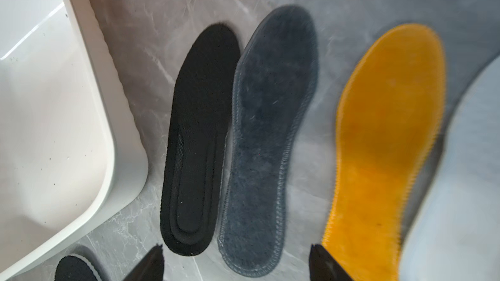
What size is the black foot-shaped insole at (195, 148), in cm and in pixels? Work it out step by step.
True size ~ 24.7 cm
Edges: (181, 254), (213, 24)
Size in pixels = sqrt((213 - 181)**2 + (254 - 24)**2) = 232 px
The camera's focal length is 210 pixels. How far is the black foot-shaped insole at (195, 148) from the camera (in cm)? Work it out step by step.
Distance = focal length * true size / size in pixels = 210 * 24.7 / 232 = 22.4 cm
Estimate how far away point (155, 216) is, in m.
0.241
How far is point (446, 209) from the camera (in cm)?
16.8
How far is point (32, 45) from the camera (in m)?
0.350
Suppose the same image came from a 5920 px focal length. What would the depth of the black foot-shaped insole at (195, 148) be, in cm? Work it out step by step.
Distance = focal length * true size / size in pixels = 5920 * 24.7 / 232 = 630.3 cm
